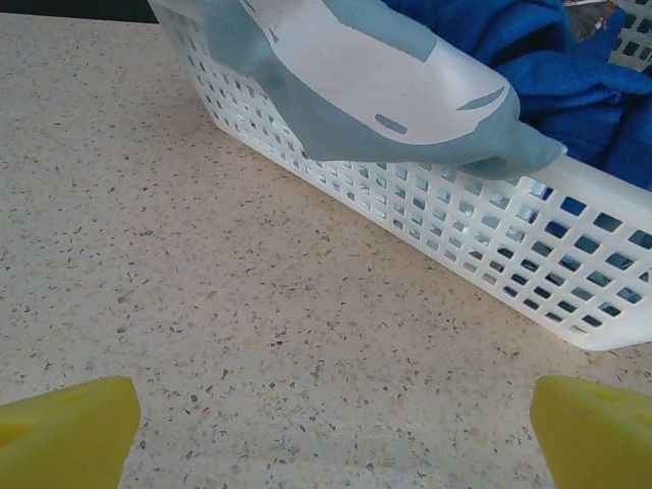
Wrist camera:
Operator: How far are you from the white lattice basket at x=576, y=272? Measure from the fingertips.
Robot: 11.2 cm.
